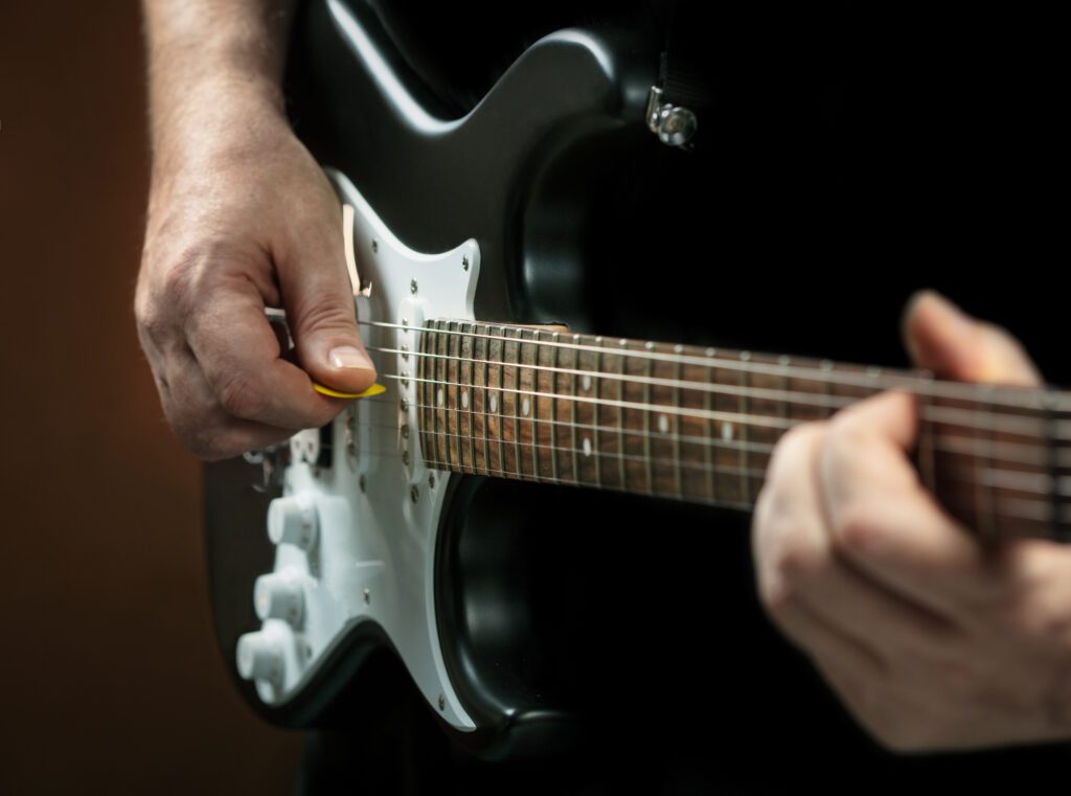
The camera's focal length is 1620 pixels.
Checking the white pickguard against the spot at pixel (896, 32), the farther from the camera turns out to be the white pickguard.
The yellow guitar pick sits 59.8 cm from the camera.
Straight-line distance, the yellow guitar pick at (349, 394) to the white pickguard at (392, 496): 5.2 cm.
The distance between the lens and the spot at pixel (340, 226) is 65.4 cm.
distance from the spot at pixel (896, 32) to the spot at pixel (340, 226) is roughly 25.4 cm
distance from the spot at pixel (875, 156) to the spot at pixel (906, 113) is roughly 1.5 cm
